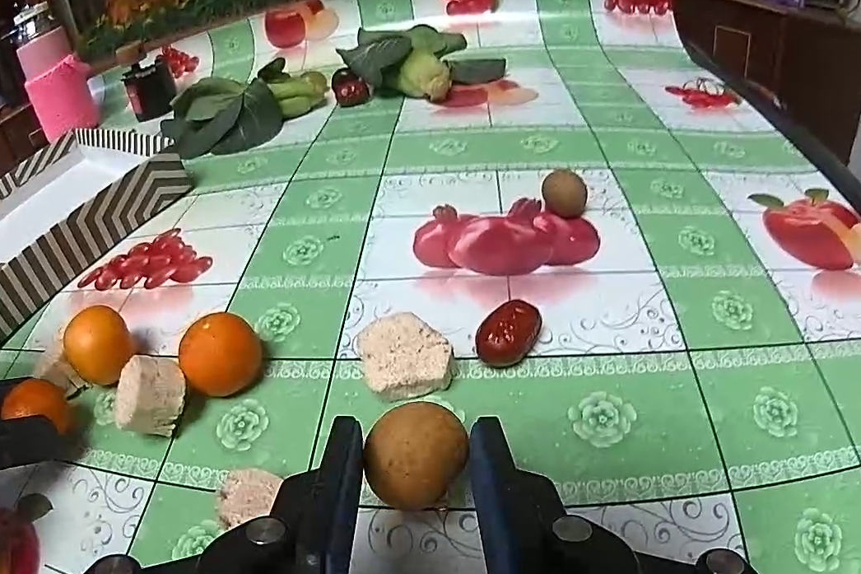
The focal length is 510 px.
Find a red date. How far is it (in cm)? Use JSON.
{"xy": [509, 328], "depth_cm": 17.6}
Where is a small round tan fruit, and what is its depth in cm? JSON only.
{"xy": [565, 190], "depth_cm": 23.2}
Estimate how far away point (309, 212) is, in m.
0.28
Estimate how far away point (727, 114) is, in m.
0.32
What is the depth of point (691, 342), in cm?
17.5
